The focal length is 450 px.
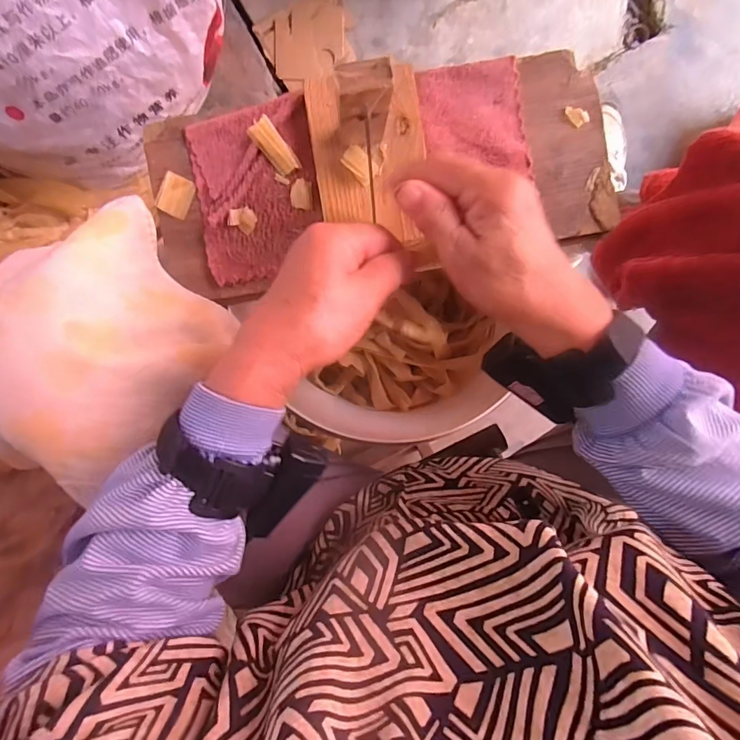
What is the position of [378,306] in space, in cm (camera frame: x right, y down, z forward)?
(0.5, -3.8, 26.2)

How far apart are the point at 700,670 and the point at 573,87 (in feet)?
1.34

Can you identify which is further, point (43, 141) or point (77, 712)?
point (43, 141)

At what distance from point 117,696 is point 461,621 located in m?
0.17

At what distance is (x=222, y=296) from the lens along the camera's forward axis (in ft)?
1.26

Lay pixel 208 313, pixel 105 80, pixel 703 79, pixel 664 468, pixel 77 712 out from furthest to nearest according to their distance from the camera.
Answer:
pixel 703 79, pixel 105 80, pixel 208 313, pixel 664 468, pixel 77 712

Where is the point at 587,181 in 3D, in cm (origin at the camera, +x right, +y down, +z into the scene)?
(18.5, -16.0, 37.9)

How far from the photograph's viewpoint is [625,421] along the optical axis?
0.26 metres

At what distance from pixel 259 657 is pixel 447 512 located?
5.98 inches

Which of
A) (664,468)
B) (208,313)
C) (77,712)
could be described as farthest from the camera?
(208,313)

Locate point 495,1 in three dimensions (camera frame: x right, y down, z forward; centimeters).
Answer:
(18.7, -55.0, 66.7)

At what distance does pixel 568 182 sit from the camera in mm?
381

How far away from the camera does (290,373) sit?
0.25m

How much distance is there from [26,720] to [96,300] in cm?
22.2

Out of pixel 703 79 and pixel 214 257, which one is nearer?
pixel 214 257

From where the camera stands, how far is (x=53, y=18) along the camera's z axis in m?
0.41

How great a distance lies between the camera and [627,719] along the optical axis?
0.16 m

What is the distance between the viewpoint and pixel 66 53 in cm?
43.8

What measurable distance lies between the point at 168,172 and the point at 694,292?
0.43 meters

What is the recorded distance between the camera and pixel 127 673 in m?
0.21

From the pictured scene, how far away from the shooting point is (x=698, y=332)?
0.34 metres

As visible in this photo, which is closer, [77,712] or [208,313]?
[77,712]

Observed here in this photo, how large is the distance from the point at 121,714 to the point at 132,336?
0.670 feet
